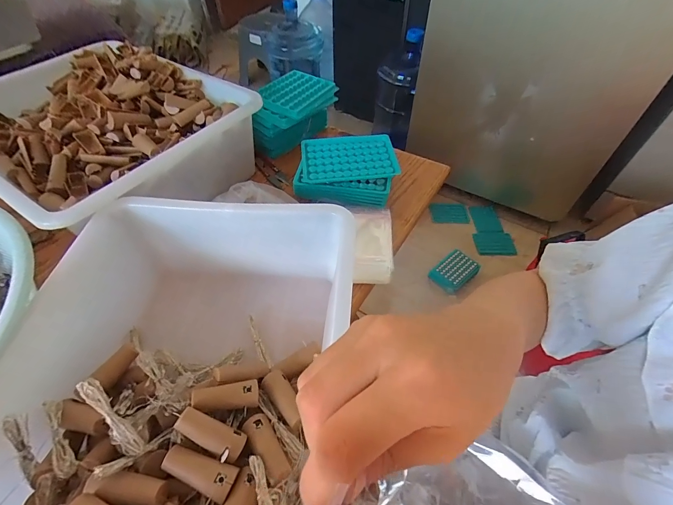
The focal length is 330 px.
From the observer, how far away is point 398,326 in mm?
136

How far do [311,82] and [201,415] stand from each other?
491 millimetres

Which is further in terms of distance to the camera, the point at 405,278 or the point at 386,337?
the point at 405,278

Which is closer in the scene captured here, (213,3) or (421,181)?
(421,181)

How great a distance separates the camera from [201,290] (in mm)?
372

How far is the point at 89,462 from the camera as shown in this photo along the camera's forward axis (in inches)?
9.07

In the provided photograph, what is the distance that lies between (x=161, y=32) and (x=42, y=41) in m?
0.68

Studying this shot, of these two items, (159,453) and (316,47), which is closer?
(159,453)

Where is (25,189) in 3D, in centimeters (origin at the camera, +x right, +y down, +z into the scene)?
(-34.8, -7.0, 36.5)

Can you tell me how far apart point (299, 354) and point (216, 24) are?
2.54 m

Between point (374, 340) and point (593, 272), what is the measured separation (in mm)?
215

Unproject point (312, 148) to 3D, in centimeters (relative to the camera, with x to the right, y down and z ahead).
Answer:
(-3.6, -15.0, 47.2)

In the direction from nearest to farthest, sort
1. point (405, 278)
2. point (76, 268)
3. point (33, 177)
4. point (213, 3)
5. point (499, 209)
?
1. point (76, 268)
2. point (33, 177)
3. point (405, 278)
4. point (499, 209)
5. point (213, 3)

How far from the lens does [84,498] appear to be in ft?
0.67

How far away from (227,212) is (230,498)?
231 mm

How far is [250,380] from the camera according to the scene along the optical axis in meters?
0.27

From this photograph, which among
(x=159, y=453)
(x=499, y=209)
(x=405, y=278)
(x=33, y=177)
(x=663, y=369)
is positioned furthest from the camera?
(x=499, y=209)

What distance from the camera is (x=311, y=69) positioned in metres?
1.53

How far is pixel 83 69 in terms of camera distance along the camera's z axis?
49.0cm

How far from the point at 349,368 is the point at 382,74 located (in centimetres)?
125.6

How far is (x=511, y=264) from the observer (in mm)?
1044

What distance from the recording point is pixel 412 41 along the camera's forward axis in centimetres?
108.3

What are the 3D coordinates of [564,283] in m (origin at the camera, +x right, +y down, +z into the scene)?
(0.188, 0.026, 0.269)
